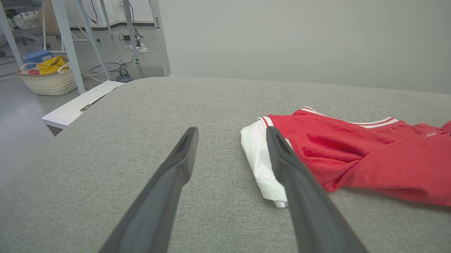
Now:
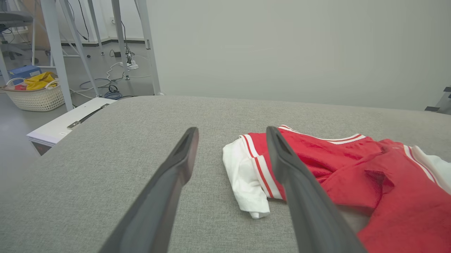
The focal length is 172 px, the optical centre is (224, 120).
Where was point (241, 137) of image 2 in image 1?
[260, 119]
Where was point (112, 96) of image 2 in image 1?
[123, 79]
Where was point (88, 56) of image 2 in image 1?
[97, 40]
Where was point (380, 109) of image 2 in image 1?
[411, 91]
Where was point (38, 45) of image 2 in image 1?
[49, 30]
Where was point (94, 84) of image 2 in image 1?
[105, 68]
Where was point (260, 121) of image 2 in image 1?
[279, 102]
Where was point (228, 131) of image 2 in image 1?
[246, 113]
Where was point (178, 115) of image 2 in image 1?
[191, 96]
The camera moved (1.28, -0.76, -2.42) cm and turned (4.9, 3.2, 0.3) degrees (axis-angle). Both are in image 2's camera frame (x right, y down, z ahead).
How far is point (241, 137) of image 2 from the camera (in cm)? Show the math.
Same point in image 1: (260, 119)
Lens distortion: small
Corrected for the turn = (260, 119) rotated by (-4.9, -3.2, -0.3) degrees = (250, 134)
Disparity in x = 250 - 241 = 9 px, too small to triangulate
Depth: about 29.8 cm
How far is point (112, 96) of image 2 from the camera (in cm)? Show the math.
Same point in image 1: (123, 79)
Lens distortion: small
Corrected for the turn = (123, 79) rotated by (-4.9, -3.2, -0.3) degrees = (111, 94)
Disparity in y = 94 - 96 = -2 px, too small to triangulate
Depth: about 123.2 cm
